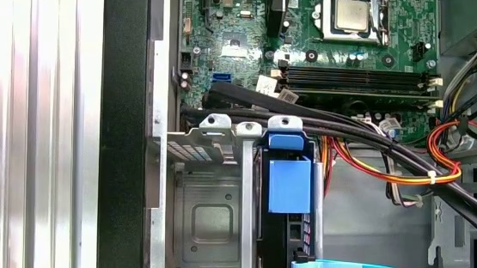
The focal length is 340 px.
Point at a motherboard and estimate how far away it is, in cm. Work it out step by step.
Pixel: (342, 41)
Endpoints: (180, 57), (437, 57)
Apparent size = 437 - 180 = 257 px
Actual size ~ 24.3 cm
Depth = focal length * actual size / apparent size = 340 * 24.3 / 257 = 32.1 cm
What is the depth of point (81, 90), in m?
0.308
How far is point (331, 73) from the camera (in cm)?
30.8
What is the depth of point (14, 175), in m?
0.300
